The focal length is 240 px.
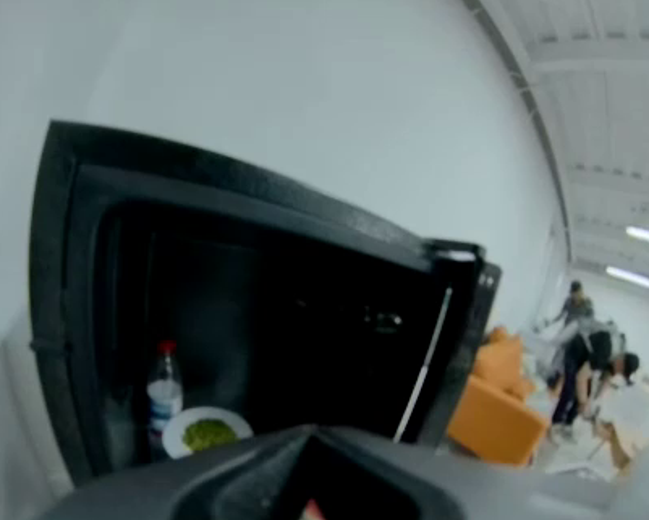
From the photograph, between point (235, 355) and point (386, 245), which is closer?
point (386, 245)

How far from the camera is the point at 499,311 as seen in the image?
66.62 inches

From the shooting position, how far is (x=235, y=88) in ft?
1.58

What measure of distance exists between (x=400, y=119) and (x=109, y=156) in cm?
90.1

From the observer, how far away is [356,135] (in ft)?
2.27

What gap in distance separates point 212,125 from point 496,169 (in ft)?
5.11

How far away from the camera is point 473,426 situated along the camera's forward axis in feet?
3.63

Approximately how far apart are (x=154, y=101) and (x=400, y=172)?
72.0 cm

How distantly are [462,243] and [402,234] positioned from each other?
9.3 centimetres

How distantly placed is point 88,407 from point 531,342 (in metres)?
3.50

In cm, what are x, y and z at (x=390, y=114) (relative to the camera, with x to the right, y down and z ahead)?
(21.8, -48.5, 76.6)

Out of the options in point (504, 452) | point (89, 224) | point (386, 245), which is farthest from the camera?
point (504, 452)

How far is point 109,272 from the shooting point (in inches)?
4.53

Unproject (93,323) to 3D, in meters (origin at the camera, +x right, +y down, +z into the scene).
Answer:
(-0.119, 0.027, 0.092)

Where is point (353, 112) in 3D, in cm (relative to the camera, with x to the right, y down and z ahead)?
(8.6, -42.8, 67.8)

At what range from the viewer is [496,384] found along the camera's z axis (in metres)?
1.28

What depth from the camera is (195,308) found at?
0.40m

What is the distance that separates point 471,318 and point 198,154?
29.7cm

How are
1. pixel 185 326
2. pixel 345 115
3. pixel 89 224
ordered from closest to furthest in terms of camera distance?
pixel 89 224 < pixel 185 326 < pixel 345 115

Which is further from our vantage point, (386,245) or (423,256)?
(423,256)

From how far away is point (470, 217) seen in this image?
1.18m

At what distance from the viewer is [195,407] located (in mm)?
403

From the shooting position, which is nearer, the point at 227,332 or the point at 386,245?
the point at 386,245
